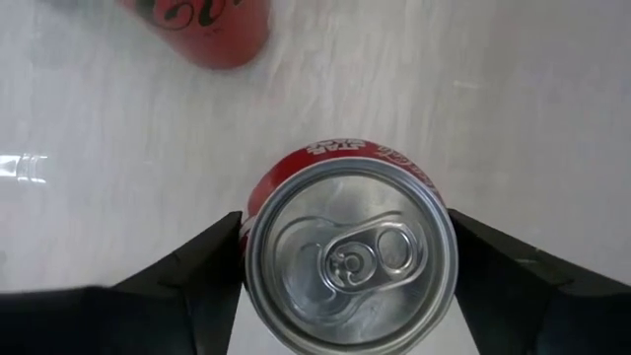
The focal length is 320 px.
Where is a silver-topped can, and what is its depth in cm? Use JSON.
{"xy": [351, 252], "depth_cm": 8.3}
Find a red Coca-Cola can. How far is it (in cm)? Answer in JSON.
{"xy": [215, 30], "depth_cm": 14.1}
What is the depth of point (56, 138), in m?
0.200
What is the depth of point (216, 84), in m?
0.200
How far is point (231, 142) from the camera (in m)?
0.202
